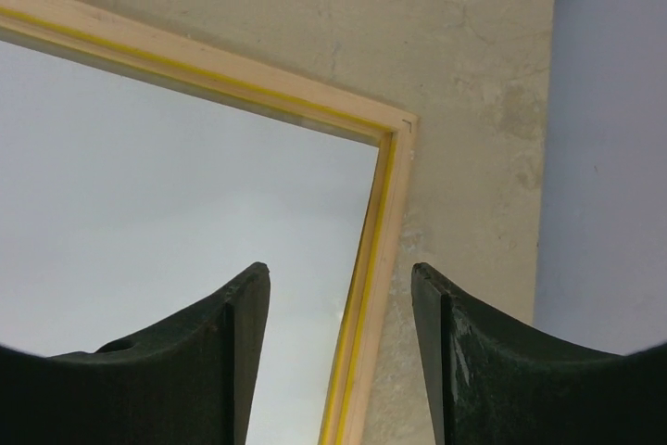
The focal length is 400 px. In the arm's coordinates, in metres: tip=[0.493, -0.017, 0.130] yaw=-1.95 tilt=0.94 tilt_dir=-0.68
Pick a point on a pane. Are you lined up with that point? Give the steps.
Pane: pixel (128, 187)
Where the gripper would land if lowered straight down: (273, 249)
Gap right in the image ≈ -0.083 m
Gap up in the image ≈ 0.037 m
Image right, in the arm's axes = (cos(yaw), sin(yaw)) = (cos(-1.95), sin(-1.95)) = (-0.370, -0.929)
Image up, in the arm's axes = (-sin(yaw), cos(yaw)) = (0.929, -0.370)
Move = gap right × image right + gap up × image up = -0.083 × (-0.370, -0.929) + 0.037 × (0.929, -0.370) = (0.065, 0.063) m
New position = tip + move = (0.493, -0.017) + (0.065, 0.063) = (0.558, 0.046) m
Distance to move = √(0.065² + 0.063²) = 0.091 m
Lined up (within 0.02 m)? 0.091 ≥ 0.02, so no
